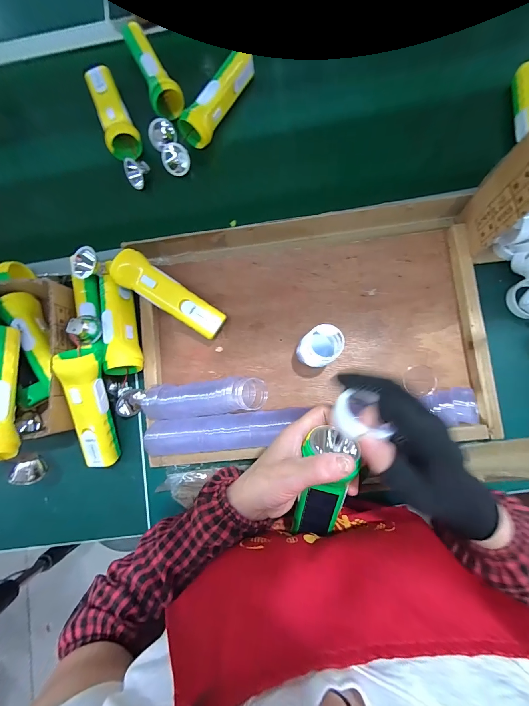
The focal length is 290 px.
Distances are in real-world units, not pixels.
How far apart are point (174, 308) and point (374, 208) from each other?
0.314 meters

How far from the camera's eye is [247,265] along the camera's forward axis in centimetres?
43.9

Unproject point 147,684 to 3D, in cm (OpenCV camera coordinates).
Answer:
(-6.9, 19.6, 17.0)

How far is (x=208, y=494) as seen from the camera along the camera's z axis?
28.2 centimetres

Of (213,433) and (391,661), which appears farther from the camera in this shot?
(213,433)

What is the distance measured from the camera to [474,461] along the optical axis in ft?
1.265

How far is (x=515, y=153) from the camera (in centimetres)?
31.6

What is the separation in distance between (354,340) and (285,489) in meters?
0.253

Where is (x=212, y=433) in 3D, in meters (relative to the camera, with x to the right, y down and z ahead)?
(-0.068, 0.105, 0.374)

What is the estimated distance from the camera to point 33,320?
0.413 meters

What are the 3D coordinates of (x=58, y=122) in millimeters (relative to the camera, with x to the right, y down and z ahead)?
(-796, -890, 1105)

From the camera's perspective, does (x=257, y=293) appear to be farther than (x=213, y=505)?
Yes

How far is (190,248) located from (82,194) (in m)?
1.137

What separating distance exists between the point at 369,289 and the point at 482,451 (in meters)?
0.268

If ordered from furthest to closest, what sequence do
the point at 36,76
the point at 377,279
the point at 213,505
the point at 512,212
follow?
the point at 36,76 > the point at 377,279 > the point at 512,212 > the point at 213,505

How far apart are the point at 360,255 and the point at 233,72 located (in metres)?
0.363

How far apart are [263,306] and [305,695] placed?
38.0 cm

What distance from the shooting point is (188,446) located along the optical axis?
1.285 ft

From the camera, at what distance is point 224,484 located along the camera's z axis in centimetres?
27.9

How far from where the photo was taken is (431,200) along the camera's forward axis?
399 millimetres

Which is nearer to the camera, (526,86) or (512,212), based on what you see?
(512,212)

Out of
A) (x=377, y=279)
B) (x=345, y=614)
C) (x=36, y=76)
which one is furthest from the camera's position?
(x=36, y=76)

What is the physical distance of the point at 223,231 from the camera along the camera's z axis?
421 millimetres
